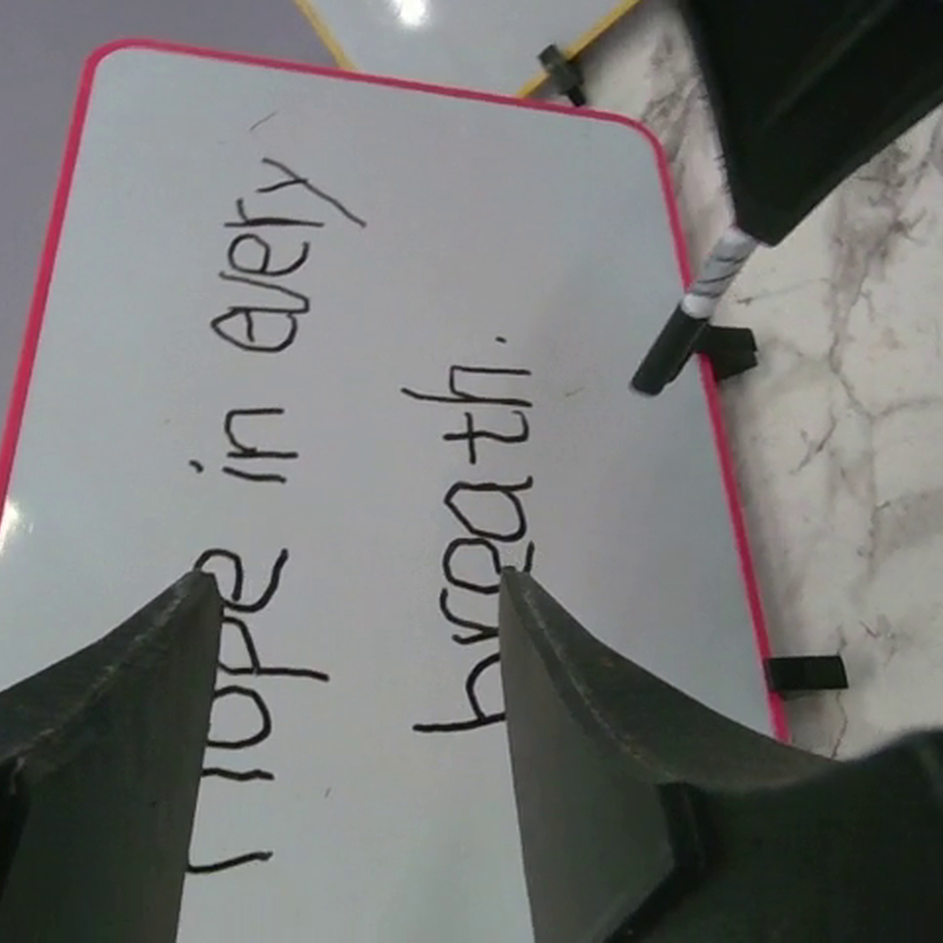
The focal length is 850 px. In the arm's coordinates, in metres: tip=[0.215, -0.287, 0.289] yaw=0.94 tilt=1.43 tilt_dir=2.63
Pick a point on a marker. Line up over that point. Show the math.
Marker: at (670, 352)
Where the gripper would land: (846, 784)
Error right in the image ≈ 0.017 m (as if seen from straight overhead; perspective puts the point's pixel left of the landing spot)
Error up in the image ≈ 0.115 m
Image right, in the arm's axes = (cos(yaw), sin(yaw)) = (cos(0.94), sin(0.94)) = (0.590, 0.808)
Image up, in the arm's axes = (-sin(yaw), cos(yaw)) = (-0.808, 0.590)
Move = error right * image right + error up * image up = 0.017 * (0.590, 0.808) + 0.115 * (-0.808, 0.590) = (-0.083, 0.082) m
Goal = tip + move = (0.215, -0.287) + (-0.083, 0.082) = (0.132, -0.205) m
Distance to move = sqrt((-0.083)^2 + 0.082^2) = 0.117 m
Lined up before moving (within 0.02 m)? 0.117 >= 0.02, so no
